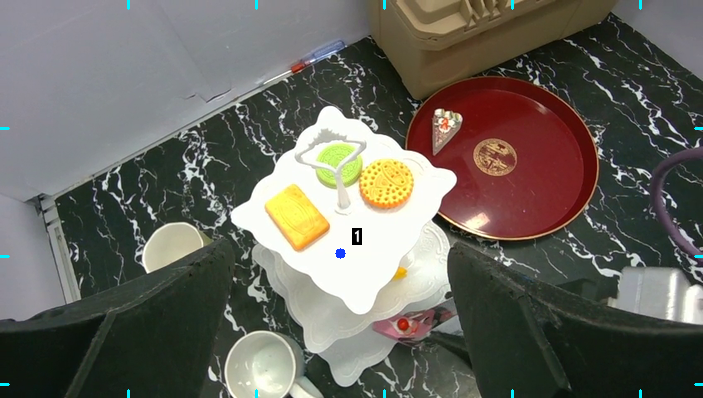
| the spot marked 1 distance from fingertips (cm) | 15.5 |
